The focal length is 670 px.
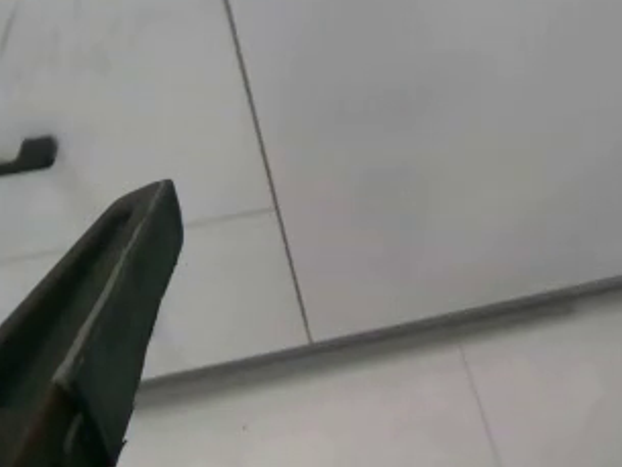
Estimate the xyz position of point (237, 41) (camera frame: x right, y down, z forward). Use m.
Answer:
(-0.045, -0.121, 0.434)

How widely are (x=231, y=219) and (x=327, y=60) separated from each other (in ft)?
0.541

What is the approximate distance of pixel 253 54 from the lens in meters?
0.441

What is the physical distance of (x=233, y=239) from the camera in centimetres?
57.5

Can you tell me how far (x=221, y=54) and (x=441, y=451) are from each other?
500 mm

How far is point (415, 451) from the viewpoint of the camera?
2.411 ft

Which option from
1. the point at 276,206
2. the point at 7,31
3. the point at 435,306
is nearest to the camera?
the point at 7,31

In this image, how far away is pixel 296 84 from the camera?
0.464 m

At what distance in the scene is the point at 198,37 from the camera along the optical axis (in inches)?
16.84

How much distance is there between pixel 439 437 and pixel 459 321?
15.1 cm

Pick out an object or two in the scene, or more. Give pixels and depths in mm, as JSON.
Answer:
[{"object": "drawer", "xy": [37, 80], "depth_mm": 436}]

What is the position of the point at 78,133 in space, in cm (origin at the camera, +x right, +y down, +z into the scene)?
(-15.5, -6.7, 47.2)

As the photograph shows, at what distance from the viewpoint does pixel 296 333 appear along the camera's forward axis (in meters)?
0.697

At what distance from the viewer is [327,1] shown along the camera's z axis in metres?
0.418

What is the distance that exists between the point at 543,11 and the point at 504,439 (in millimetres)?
479

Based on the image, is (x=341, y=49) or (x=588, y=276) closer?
(x=341, y=49)

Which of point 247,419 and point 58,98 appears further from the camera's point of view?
point 247,419

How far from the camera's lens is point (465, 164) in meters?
0.544
